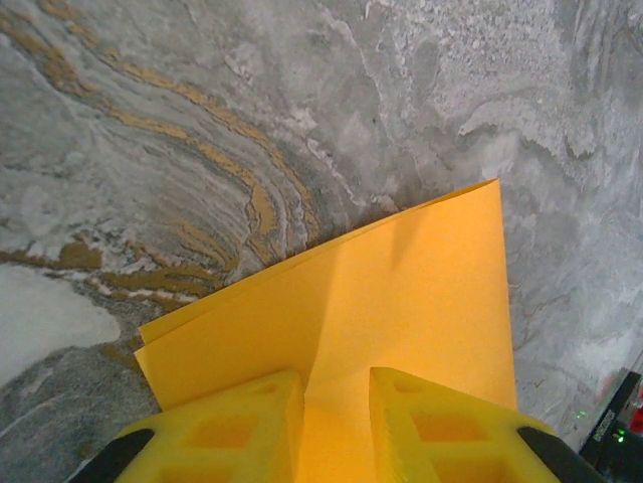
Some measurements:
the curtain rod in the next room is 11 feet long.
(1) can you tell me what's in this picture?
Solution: a folded yellow-orange sheet lies on a grey marbled surface in front of two yellow gripper fingers, with a dark object at the lower right edge.
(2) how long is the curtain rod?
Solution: the curtain rod is 11 feet long.
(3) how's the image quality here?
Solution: a bit grainy, but clear enough
(4) how about the spot at pixel (428, 32), is it farther than 13 cm from the camera
Reply YES or NO.
Solution: NO
(5) Which would the camera see as farther away: the spot at pixel (459, 305) or the spot at pixel (274, 271)?
Solution: spot at pixel (459, 305)
(6) Checking: how far is the paper located at (403, 303) from my camera right now? Give it in centimeters.
Solution: 10.9
(7) please estimate depth for the spot at pixel (573, 213)
Give it in centimeters.
Solution: 19.1
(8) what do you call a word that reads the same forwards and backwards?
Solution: a palindrome
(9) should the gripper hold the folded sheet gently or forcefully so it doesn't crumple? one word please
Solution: gently
